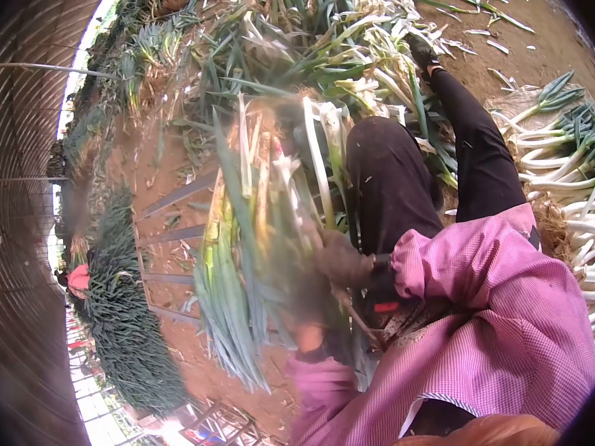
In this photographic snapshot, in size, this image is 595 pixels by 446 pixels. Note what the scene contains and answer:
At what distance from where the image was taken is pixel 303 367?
1.178 feet

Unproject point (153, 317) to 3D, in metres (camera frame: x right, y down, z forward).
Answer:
(-1.195, 0.807, 1.510)

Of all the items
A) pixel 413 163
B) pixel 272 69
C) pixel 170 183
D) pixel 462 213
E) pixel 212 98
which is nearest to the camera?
pixel 413 163

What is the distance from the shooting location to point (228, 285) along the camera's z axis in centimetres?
55.5

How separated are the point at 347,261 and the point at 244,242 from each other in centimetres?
31.5

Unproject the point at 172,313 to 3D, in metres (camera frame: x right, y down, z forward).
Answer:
(-0.544, 0.400, 0.834)

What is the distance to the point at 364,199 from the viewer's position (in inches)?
14.41

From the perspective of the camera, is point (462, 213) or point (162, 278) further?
point (162, 278)

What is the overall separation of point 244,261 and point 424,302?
0.440 meters

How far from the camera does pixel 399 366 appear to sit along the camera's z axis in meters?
0.224

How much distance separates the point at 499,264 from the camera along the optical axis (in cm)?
19.9

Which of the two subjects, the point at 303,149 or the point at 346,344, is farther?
the point at 303,149

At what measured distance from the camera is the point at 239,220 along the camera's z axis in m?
0.558

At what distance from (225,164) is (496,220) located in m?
0.585

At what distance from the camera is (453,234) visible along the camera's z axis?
286mm

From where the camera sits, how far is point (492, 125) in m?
0.331

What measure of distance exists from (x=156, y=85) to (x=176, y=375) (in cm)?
263.5

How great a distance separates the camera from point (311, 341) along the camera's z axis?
1.277 ft

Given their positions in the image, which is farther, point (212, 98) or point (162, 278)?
point (212, 98)

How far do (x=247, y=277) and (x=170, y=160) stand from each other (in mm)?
1212

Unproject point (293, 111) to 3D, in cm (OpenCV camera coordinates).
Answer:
(-1.0, -29.3, 54.9)

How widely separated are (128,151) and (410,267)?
249.3 cm

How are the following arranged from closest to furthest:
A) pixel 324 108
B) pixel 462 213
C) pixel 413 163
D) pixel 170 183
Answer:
pixel 413 163, pixel 462 213, pixel 324 108, pixel 170 183
